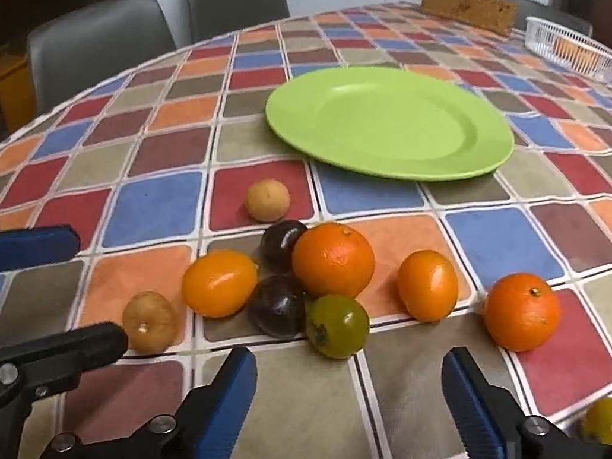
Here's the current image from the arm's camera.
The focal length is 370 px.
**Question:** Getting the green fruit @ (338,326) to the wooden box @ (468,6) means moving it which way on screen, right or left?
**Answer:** Right.

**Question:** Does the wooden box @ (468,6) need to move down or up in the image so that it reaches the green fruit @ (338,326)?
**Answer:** Down.

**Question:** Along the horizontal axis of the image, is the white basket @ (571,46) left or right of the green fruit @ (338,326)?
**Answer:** Right.

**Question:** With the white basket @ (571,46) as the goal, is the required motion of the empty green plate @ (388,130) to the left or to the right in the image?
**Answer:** Right.

